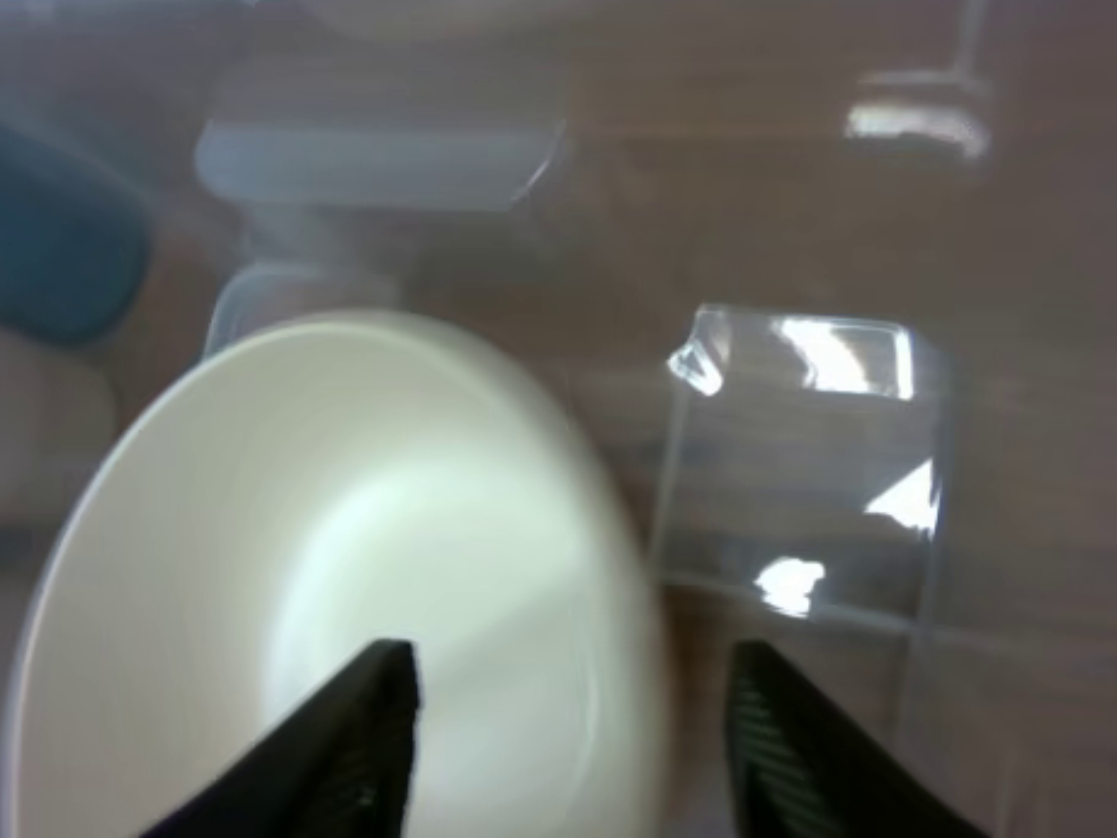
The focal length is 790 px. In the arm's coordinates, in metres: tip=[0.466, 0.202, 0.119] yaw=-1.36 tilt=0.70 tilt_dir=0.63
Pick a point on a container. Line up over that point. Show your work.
Container: pixel (967, 171)
Spot straight below the gripper: (711, 620)
Offset right in the image: about 0.073 m
Offset up in the image: about 0.120 m
Image right, in the arm's axes = (cos(yaw), sin(yaw)) = (cos(-1.36), sin(-1.36)) = (0.209, -0.978)
Image up, in the arm's axes = (-sin(yaw), cos(yaw)) = (0.978, 0.209)
Move = offset right * image right + offset up * image up = 0.073 * (0.209, -0.978) + 0.120 * (0.978, 0.209) = (0.133, -0.046) m
Target = tip + move = (0.466, 0.202) + (0.133, -0.046) = (0.599, 0.156) m
Distance to move = sqrt(0.133^2 + (-0.046)^2) = 0.141 m
Lined up before the move (within 0.02 m)? 0.141 >= 0.02, so no
